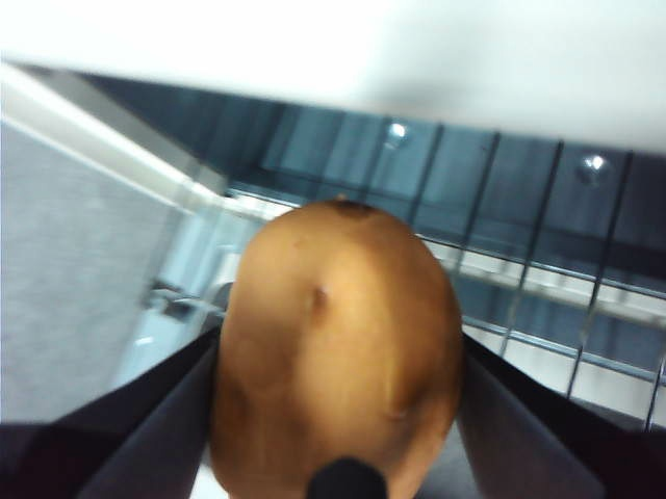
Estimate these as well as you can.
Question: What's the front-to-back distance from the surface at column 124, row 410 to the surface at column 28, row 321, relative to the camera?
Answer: 265mm

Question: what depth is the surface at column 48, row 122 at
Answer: 178mm

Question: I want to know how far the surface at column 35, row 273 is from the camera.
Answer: 360mm

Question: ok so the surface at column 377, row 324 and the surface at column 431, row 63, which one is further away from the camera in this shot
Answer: the surface at column 377, row 324

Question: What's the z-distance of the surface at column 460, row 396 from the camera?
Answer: 114mm

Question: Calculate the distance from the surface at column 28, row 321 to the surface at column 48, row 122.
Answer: 233mm

